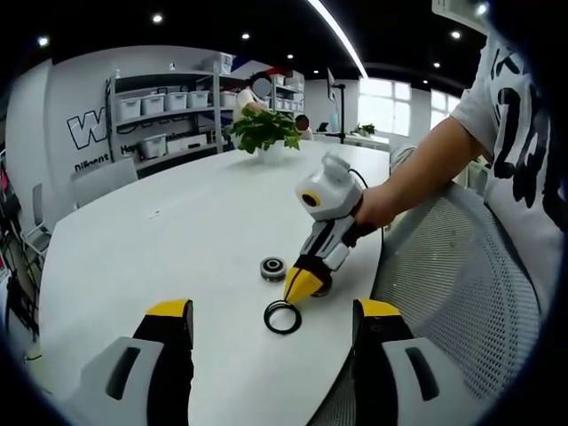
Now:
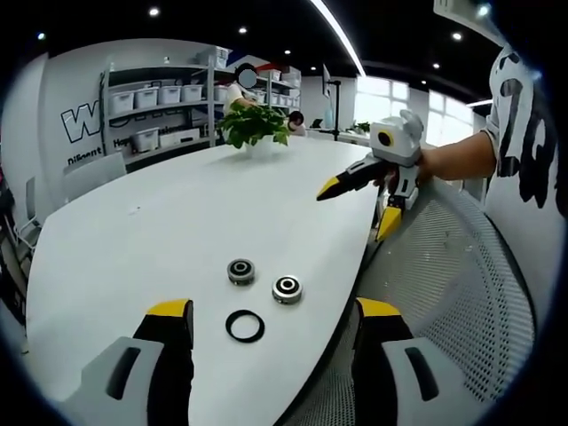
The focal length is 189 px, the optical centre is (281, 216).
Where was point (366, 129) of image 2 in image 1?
[371, 131]
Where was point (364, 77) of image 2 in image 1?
[366, 79]
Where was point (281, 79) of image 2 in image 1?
[285, 83]
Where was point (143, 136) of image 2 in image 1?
[150, 142]
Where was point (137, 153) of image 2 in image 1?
[145, 160]
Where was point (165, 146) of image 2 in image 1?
[173, 153]
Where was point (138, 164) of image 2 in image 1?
[148, 170]
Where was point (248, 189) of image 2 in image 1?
[266, 193]
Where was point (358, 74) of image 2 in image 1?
[361, 76]
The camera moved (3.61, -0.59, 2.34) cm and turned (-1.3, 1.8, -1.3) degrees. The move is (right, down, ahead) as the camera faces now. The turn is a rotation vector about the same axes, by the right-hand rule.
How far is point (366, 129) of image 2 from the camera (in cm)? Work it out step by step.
In image 1: (371, 131)
Lens distortion: too large to triangulate
Depth by eye ≈ 353.7 cm
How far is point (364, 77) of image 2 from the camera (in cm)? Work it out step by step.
In image 1: (366, 79)
Lens distortion: too large to triangulate
Depth by eye ≈ 382.6 cm
